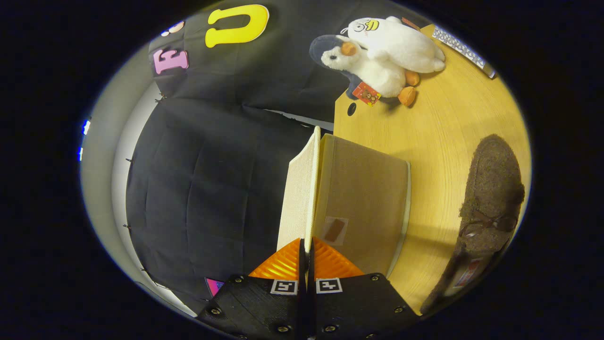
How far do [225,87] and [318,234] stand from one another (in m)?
0.947

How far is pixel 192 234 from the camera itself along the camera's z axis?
0.714 m

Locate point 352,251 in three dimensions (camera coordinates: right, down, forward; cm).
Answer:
(5.7, 10.7, 16.6)

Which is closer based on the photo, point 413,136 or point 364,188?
point 364,188

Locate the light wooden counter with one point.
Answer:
(439, 127)

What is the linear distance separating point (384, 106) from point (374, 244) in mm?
353

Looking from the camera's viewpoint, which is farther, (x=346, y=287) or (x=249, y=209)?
(x=249, y=209)

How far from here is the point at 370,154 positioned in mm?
188

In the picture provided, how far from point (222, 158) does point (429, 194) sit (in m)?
0.931

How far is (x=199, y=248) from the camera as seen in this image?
715mm

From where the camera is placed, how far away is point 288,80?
58.7cm

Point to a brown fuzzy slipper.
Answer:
(493,193)

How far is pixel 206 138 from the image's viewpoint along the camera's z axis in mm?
779

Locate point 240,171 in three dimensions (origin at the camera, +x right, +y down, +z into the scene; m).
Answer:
(-0.376, -0.030, 0.825)

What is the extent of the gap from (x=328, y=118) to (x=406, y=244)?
0.873 metres

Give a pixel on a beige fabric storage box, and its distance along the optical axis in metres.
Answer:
(363, 198), 0.177 metres

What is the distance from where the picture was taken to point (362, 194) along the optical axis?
176 mm

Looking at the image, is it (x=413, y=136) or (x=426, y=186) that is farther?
(x=413, y=136)

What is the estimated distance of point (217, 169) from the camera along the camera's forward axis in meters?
0.791

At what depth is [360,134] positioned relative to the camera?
41.7 centimetres
